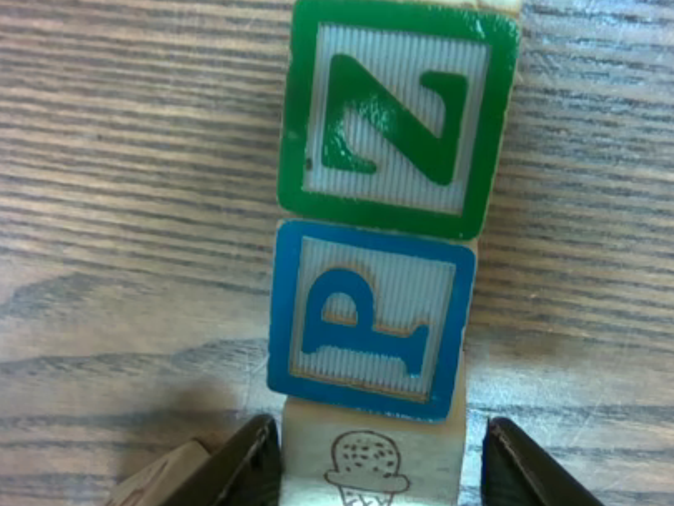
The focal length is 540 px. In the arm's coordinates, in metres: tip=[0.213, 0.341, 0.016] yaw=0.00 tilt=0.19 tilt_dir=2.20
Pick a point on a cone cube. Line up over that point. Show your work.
Cone cube: at (370, 471)
Going straight down, the gripper lands at: (376, 447)
Error right in the image ≈ -0.001 m
Error up in the image ≈ -0.002 m
Image right, in the arm's axes = (cos(yaw), sin(yaw)) = (cos(0.00), sin(0.00)) = (1.000, 0.000)
Image up, in the arm's axes = (-sin(yaw), cos(yaw)) = (0.000, 1.000)
Move = error right · image right + error up · image up = -0.001 · (1.000, 0.000) + (-0.002) · (0.000, 1.000) = (-0.001, -0.002) m
New position = tip + move = (0.213, 0.341) + (-0.001, -0.002) = (0.212, 0.339) m
Length of the move = √((-0.001)² + (-0.002)²) = 0.002 m
Lined up before moving (within 0.02 m)? 0.002 < 0.02, so yes
